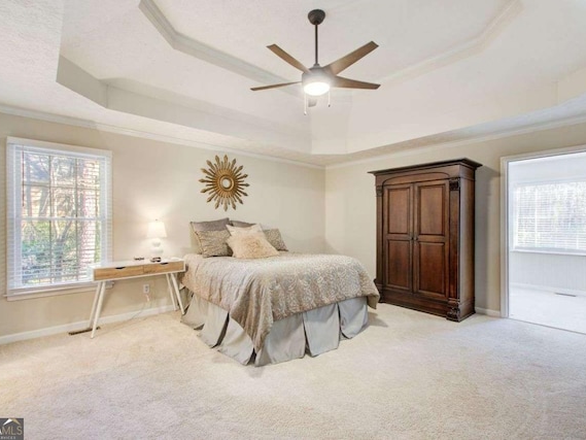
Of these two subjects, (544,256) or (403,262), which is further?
(544,256)

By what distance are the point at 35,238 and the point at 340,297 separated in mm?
3288

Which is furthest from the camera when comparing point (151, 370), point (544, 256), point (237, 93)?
point (544, 256)

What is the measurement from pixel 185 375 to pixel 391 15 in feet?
11.4

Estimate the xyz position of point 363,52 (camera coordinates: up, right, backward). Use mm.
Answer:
(1223, 507, -2141)

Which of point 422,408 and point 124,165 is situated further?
point 124,165

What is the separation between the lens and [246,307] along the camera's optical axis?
2512 mm

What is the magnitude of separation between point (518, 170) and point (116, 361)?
7134 mm

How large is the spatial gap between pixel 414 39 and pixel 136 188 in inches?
140

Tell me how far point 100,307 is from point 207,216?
1.76 m

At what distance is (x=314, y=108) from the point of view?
14.2ft

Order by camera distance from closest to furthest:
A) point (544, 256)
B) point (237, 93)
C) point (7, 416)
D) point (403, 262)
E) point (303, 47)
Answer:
point (7, 416), point (303, 47), point (237, 93), point (403, 262), point (544, 256)

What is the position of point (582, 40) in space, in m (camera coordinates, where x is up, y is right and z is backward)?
(1.53, 2.46, -2.54)

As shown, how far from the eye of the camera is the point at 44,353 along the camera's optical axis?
8.74ft

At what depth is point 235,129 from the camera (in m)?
4.02

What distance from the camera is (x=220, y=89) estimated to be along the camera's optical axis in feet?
11.2

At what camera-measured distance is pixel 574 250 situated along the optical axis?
5.21 metres

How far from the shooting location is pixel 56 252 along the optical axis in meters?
3.17

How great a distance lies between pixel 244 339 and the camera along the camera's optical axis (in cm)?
261

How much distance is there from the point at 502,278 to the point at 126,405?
14.0 ft

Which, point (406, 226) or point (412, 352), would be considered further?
point (406, 226)

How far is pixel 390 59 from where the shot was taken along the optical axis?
3178mm

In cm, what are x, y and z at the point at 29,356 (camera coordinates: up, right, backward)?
(-124, -240, -262)
